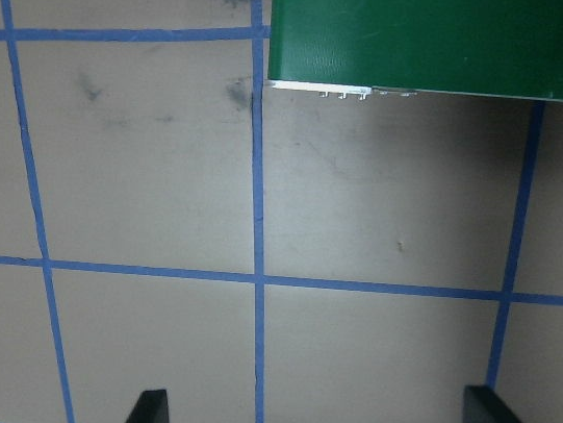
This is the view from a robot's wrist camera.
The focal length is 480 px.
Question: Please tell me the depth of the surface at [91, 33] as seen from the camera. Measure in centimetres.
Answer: 45.0

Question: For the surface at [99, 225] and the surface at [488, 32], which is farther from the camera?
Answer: surface at [99, 225]

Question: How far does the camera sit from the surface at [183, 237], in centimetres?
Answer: 49.5

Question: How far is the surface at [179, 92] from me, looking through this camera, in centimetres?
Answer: 45.3

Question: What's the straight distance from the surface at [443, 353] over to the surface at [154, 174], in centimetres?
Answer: 34.4

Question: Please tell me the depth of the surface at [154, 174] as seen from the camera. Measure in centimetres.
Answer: 48.0

